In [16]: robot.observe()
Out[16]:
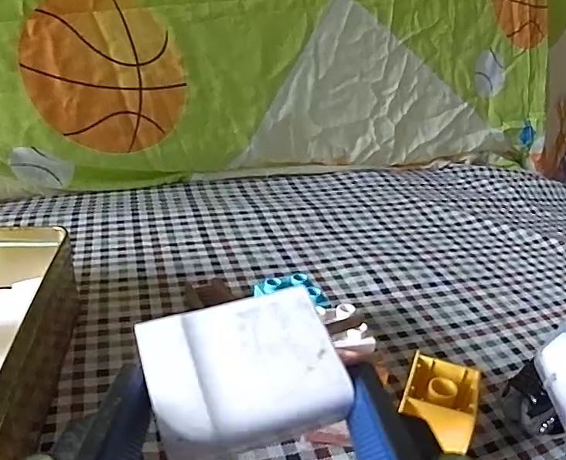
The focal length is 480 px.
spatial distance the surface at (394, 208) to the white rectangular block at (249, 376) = 38.5 cm.
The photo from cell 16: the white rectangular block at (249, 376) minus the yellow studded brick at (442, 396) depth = -7.3 cm.
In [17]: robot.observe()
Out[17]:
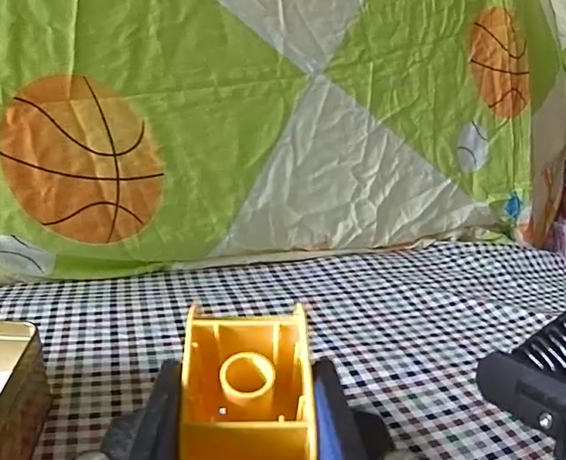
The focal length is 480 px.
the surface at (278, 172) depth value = 48.8 cm.
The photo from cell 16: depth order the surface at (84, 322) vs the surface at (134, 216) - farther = The surface at (134, 216).
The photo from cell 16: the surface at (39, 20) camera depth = 34.1 cm.
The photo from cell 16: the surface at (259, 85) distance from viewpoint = 45.7 cm.
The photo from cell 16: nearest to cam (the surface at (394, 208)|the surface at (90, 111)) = The surface at (90, 111).
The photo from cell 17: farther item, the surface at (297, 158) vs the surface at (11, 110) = The surface at (297, 158).
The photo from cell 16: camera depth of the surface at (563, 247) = 41.8 cm.
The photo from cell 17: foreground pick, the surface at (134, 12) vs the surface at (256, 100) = The surface at (134, 12).
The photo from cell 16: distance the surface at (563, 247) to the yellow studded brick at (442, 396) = 32.8 cm.
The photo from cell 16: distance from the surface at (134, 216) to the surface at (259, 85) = 17.8 cm.
